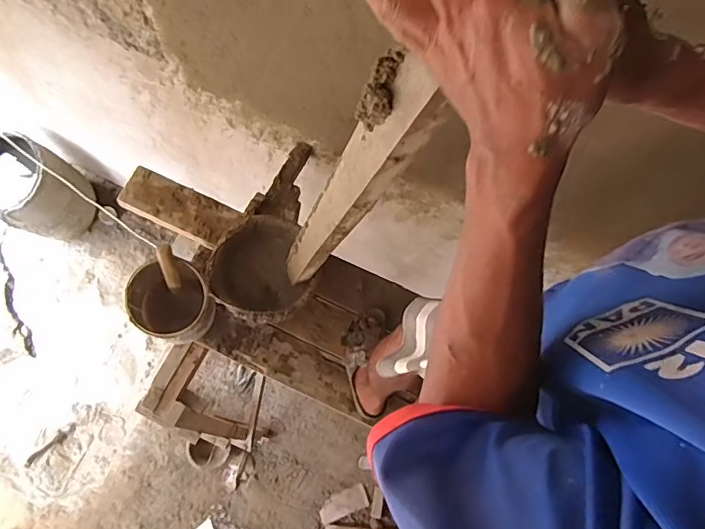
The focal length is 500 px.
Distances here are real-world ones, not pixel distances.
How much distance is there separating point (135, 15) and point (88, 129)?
4.138 ft

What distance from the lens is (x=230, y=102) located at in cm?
141.4

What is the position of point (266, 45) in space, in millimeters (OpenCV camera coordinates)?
(-192, -483, 1091)

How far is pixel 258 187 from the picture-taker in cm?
190.0

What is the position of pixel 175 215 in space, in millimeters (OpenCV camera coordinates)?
(-478, -133, 1299)

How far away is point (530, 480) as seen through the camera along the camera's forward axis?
0.260 metres

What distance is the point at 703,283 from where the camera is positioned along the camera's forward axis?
332 millimetres

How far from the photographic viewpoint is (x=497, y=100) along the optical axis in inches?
10.64

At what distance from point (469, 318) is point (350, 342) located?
953 mm

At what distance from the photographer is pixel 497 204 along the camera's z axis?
0.293m

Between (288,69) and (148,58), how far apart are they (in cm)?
47.9

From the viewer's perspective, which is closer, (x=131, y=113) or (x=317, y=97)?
(x=317, y=97)

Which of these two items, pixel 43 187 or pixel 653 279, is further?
pixel 43 187

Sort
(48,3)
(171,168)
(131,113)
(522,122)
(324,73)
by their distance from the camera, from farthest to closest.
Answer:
(171,168) → (131,113) → (48,3) → (324,73) → (522,122)

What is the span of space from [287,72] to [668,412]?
1.115m

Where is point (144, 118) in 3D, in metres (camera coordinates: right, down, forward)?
(-0.777, -0.543, 1.784)

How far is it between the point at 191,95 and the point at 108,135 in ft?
3.358

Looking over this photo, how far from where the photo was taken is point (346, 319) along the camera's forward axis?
1.307 m

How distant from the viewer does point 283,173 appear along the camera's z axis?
1449 millimetres

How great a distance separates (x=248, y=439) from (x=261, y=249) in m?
1.341

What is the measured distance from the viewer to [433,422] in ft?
1.045

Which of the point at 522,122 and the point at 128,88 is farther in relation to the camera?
the point at 128,88

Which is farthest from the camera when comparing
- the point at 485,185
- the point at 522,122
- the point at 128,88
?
the point at 128,88
